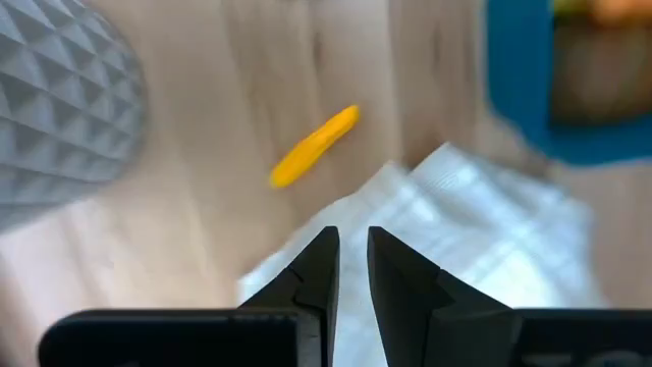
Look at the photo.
How far do you have to raise or lower the gripper, in its own frame, to point straight at the blue container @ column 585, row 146?
A: down: 0.024 m
B: up: 0.024 m

B: up: 0.024 m

Should the end effector go left or right so it's aligned with the blue container?
A: left
B: right

B: right

How far ahead of the fingertips is the blue container, measured along the gripper's pointing direction?
A: 0.086 m
B: 0.039 m

B: 0.039 m

